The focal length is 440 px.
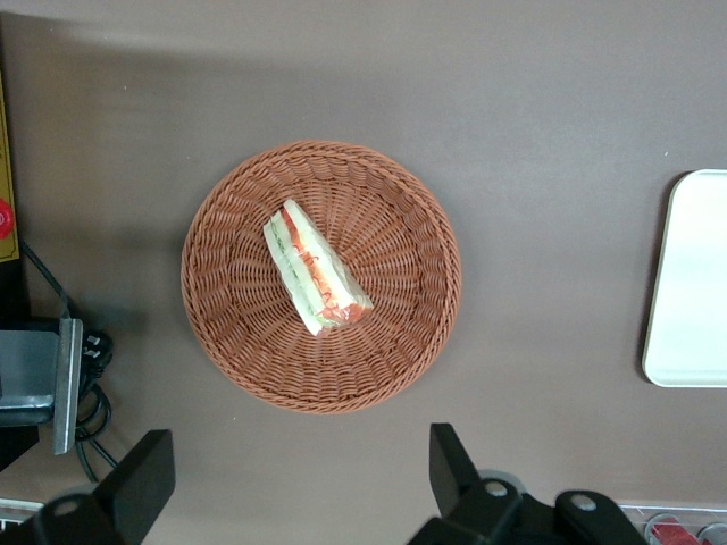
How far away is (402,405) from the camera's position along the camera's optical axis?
1.813ft

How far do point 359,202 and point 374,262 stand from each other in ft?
0.23

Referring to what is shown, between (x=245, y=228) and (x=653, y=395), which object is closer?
(x=245, y=228)

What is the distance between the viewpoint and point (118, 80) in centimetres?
46.8

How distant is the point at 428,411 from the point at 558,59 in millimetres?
434

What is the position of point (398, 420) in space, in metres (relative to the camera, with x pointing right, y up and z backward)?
(0.040, -0.180, -0.556)

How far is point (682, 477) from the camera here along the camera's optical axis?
1.916 feet

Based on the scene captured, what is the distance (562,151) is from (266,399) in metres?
0.43

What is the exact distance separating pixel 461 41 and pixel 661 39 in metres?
0.22

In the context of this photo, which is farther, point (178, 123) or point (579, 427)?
point (579, 427)

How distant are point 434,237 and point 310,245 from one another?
132mm

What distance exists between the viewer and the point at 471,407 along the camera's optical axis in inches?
21.89

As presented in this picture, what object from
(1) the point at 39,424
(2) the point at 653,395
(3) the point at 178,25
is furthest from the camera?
(2) the point at 653,395

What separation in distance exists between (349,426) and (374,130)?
359mm

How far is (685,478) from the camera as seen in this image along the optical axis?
1.918 ft

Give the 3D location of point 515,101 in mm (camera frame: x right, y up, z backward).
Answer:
(163, 195, -483)

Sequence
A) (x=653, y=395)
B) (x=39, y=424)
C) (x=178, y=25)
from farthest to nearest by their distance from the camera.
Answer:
1. (x=653, y=395)
2. (x=39, y=424)
3. (x=178, y=25)

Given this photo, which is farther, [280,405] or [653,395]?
[653,395]

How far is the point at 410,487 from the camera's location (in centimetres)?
57.7

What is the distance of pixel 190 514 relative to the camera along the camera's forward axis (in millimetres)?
577

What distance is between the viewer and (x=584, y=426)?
56.6cm

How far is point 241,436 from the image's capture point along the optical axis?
1.823 feet

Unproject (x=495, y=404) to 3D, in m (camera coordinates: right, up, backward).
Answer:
(0.163, -0.160, -0.556)
